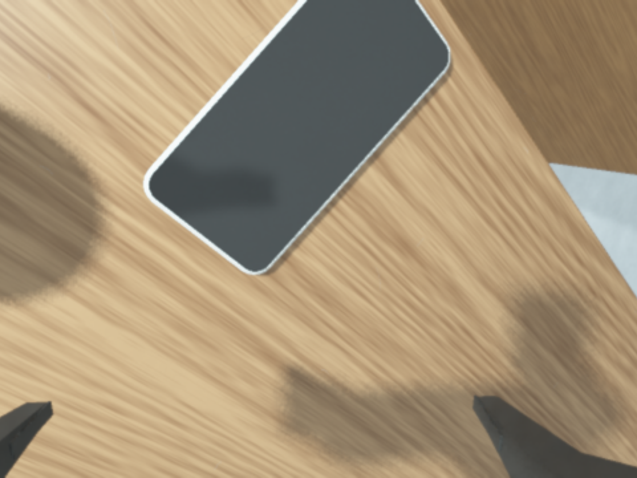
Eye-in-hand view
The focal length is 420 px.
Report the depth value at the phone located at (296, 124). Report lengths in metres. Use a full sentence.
The depth at the phone located at (296, 124) is 0.202 meters.

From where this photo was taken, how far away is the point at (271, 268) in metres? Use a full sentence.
From the viewpoint of this photo, the point at (271, 268) is 0.228 meters away.

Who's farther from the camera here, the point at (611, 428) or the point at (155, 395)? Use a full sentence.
Between the point at (611, 428) and the point at (155, 395), the more distant from the lens is the point at (611, 428).

